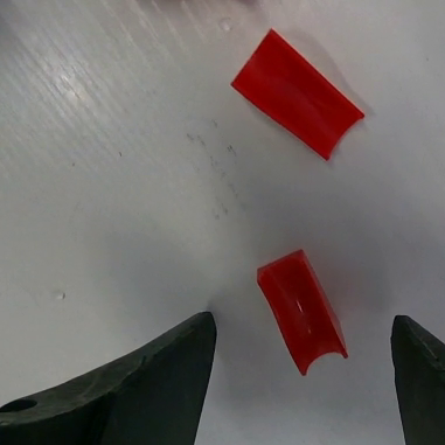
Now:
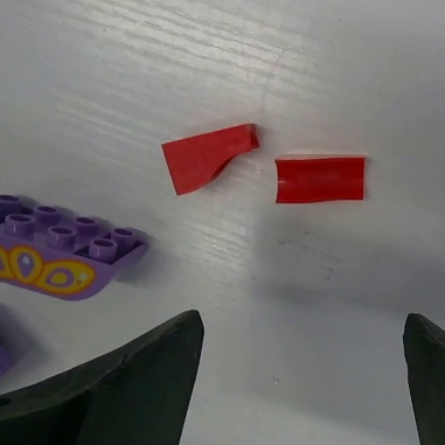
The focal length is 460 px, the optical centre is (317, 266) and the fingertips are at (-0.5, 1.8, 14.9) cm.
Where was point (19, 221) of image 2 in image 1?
out of view
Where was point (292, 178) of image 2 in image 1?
[268, 69]
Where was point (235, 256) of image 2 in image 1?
[112, 110]
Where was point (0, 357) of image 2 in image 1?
out of view
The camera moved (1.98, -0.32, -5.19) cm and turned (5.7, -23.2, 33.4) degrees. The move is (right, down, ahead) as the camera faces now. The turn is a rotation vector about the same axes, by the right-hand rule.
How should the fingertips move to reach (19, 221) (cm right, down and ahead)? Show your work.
In image 1: out of view, so can't triangulate
Estimated depth: about 16.5 cm
Right of the camera = (x - centre x) * depth / focal length = (19 - 317) * 16.5 / 460 = -10.7 cm
Down from the camera = (y - centre y) * depth / focal length = (221 - 266) * 16.5 / 460 = -1.6 cm
Offset = (right, down, depth) - fingertips = (-10.7, -1.6, 16.5) - (-0.5, 1.8, 14.9) = (-10.2, -3.4, 1.6) cm
Between the fingers? no
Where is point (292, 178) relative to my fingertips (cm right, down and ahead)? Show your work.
In image 1: (268, 69)
Lens distortion: small
Without the rotation = (268, 69) rotated by (-5.7, 23.2, -33.4) degrees = (360, 125)
Parallax in x = 360 - 292 = 68 px
Pixels from centre = 360 - 317 = 43 px
Depth = (focal length * move right - pixels from centre * move ahead) / parallax = (460 * 1.98 - 43 * (-5.19)) / 68 = (910.8 - (-223.17)) / 68 = 1133.97 / 68 = 16.7 cm
Right of the camera = (x - centre x) * depth / focal length = (292 - 317) * 16.7 / 460 = -0.9 cm
Down from the camera = (y - centre y) * depth / focal length = (178 - 266) * 16.7 / 460 = -3.2 cm
Offset = (right, down, depth) - fingertips = (-0.9, -3.2, 16.7) - (-0.5, 1.8, 14.9) = (-0.4, -5.0, 1.8) cm
Between the fingers? no
